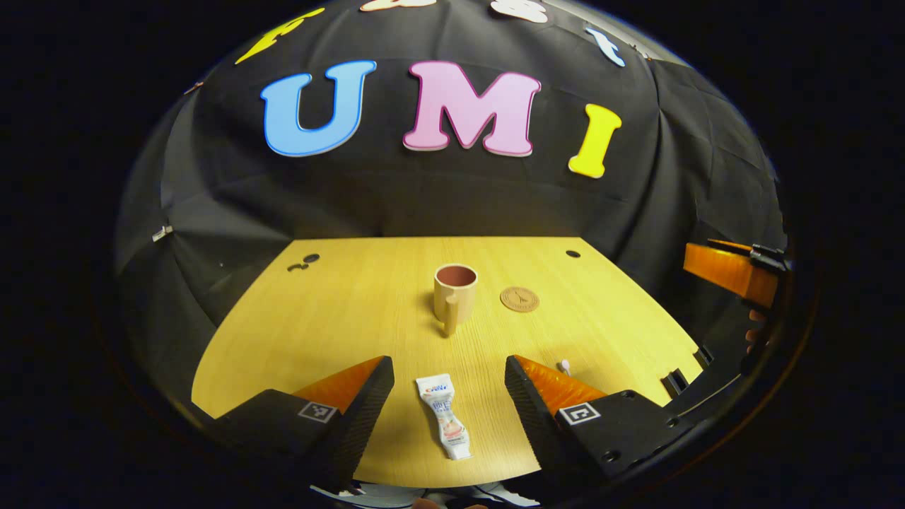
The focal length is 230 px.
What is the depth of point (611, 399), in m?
0.07
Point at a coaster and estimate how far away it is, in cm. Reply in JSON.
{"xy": [519, 299], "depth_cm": 49.2}
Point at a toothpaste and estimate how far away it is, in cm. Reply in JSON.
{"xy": [443, 415], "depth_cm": 22.8}
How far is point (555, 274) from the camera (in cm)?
59.1
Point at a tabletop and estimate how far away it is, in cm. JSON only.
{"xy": [339, 310], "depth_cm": 42.1}
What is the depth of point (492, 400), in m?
0.27
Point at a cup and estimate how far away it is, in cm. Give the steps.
Location: (455, 289)
Edge pixels: (434, 299), (474, 299)
Size in pixels = 474 - 434 = 40 px
Physical size ≈ 6.9 cm
Distance from the camera = focal length · physical size / size in pixels = 230 · 6.9 / 40 = 39.7 cm
